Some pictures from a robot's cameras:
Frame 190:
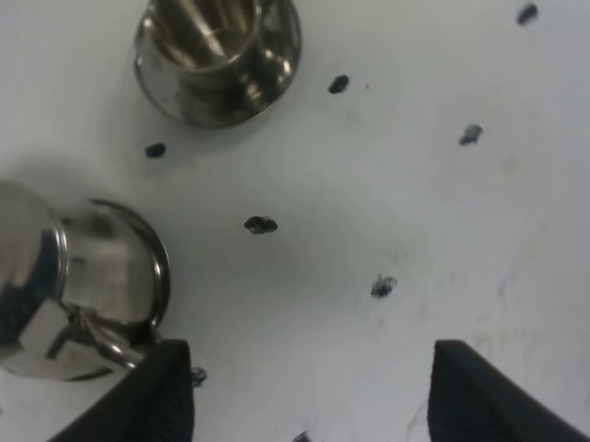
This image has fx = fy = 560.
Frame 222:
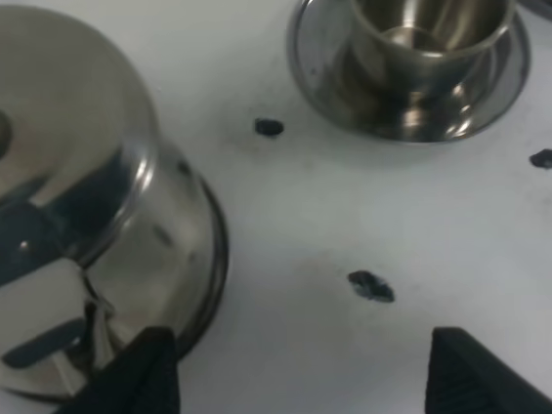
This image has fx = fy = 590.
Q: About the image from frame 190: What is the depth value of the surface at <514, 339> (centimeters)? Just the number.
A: 27
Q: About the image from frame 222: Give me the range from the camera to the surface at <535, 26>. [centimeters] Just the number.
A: 26
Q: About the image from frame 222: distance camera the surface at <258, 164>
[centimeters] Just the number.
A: 24
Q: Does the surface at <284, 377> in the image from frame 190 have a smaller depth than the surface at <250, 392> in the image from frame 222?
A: No.
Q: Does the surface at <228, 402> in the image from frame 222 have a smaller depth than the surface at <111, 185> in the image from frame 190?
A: Yes.
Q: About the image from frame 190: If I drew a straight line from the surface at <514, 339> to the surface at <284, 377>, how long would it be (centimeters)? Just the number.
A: 11
